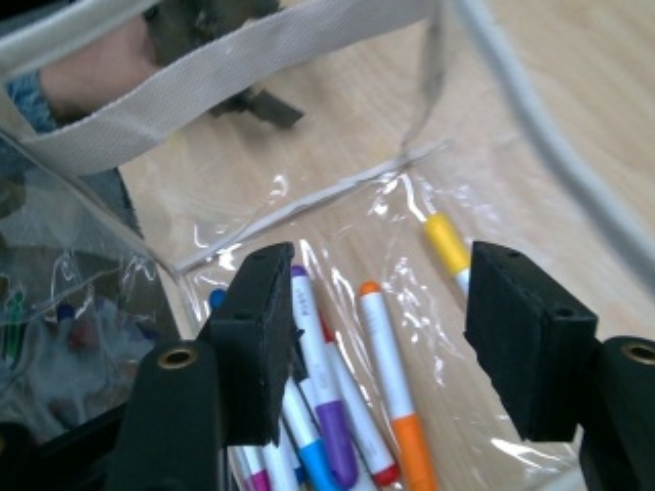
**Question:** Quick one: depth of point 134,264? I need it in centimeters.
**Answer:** About 34.8 cm from the camera.

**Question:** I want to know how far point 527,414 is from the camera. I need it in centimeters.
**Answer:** 7.6 cm.

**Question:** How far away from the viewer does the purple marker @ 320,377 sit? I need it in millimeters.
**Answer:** It's 274 mm away.

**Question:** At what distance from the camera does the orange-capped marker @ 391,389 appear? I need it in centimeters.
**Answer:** Its depth is about 27.3 cm.

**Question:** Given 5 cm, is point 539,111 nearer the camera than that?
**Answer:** Nope

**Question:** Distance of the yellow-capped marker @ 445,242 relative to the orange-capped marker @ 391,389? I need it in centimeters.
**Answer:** Estimated: 10.4 cm.

